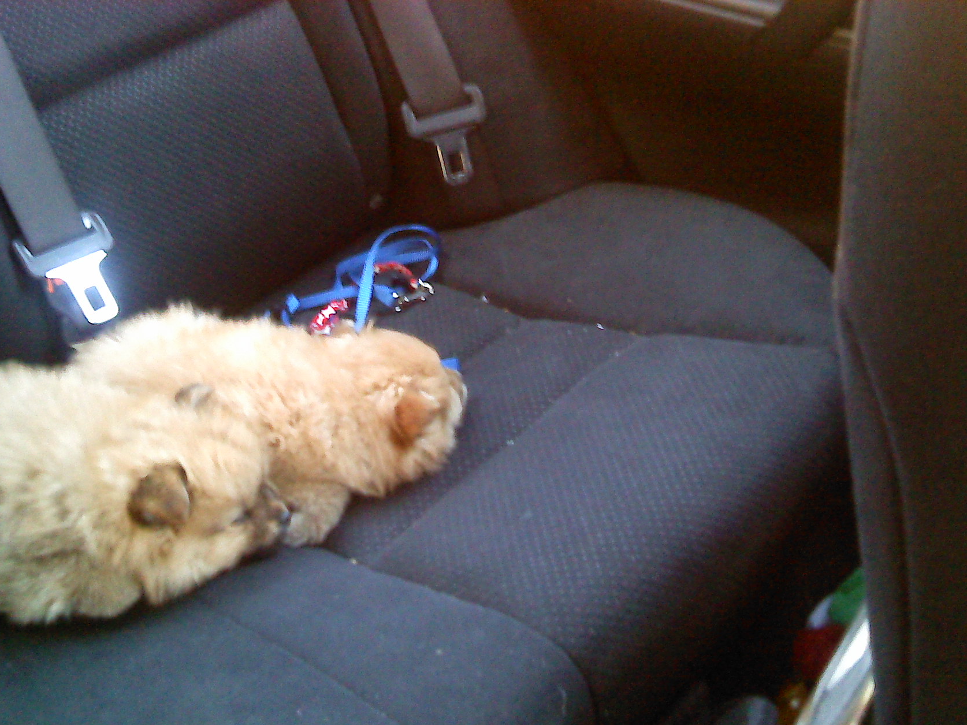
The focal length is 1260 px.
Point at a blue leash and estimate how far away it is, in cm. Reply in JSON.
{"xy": [367, 270], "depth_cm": 136.7}
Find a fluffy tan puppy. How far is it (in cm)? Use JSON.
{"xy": [302, 401], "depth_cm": 119.2}
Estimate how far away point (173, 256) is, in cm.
126.8
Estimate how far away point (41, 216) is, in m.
1.134
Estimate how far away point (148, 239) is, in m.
1.245
